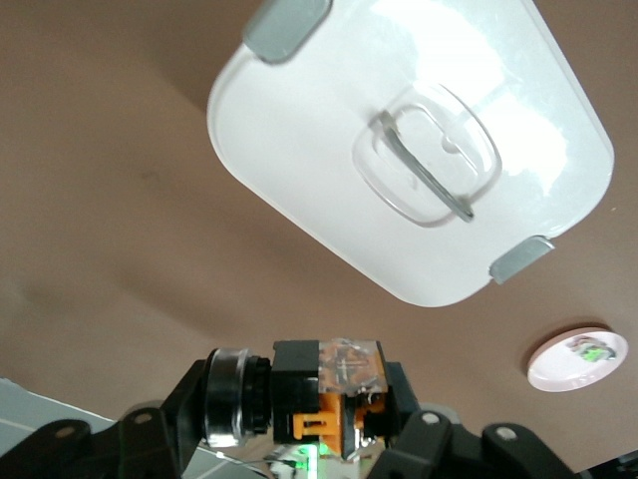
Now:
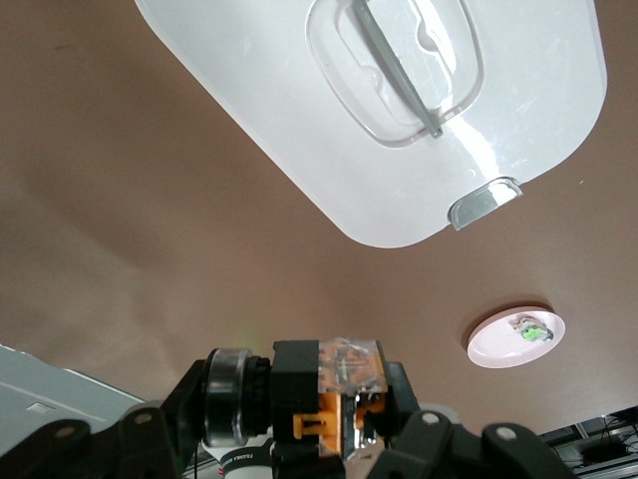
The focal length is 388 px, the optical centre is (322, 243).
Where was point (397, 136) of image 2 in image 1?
[434, 217]
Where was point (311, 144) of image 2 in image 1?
[363, 234]
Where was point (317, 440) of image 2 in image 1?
moved
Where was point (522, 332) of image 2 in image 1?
[582, 354]
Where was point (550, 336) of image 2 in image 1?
[613, 355]
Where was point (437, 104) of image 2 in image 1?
[465, 190]
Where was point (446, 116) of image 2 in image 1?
[474, 197]
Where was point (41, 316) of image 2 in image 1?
[133, 388]
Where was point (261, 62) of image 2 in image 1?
[317, 183]
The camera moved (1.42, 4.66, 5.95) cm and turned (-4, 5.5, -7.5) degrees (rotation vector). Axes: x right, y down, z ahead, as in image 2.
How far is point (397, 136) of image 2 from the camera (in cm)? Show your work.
In image 1: (434, 217)
Lens distortion: small
Corrected for the turn = (434, 217) rotated by (4, -5.5, 7.5) degrees = (399, 203)
Shift in y = 203 − 136 = 67 px
Pixels from centre = 203 − 243 = -40 px
Depth = (focal length × move down − pixels from centre × move ahead) / shift = (388 × 4.66 − (-40) × 5.95) / 67 = (1808.08 − (-238)) / 67 = 2046.08 / 67 = 30.5 cm
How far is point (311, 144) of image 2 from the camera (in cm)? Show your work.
In image 1: (363, 234)
Lens distortion: small
Corrected for the turn = (363, 234) rotated by (4, -5.5, 7.5) degrees = (328, 210)
Shift in y = 210 − 144 = 66 px
Pixels from centre = 210 − 243 = -33 px
Depth = (focal length × move down − pixels from centre × move ahead) / shift = (388 × 4.66 − (-33) × 5.95) / 66 = (1808.08 − (-196.35)) / 66 = 2004.43 / 66 = 30.4 cm
